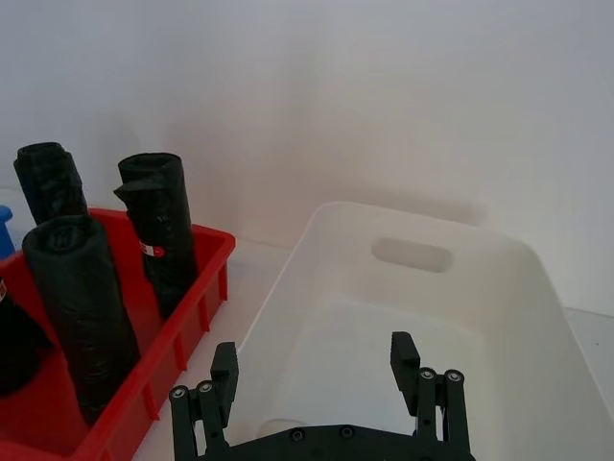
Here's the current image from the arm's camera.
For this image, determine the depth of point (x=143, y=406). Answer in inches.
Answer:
10.4 in
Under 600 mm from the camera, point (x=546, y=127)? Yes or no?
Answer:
yes
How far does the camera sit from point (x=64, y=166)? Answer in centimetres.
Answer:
30.8 cm
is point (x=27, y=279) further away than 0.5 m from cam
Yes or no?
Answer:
no
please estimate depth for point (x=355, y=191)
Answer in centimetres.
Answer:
43.0 cm
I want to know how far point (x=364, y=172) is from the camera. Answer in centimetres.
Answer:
41.5 cm
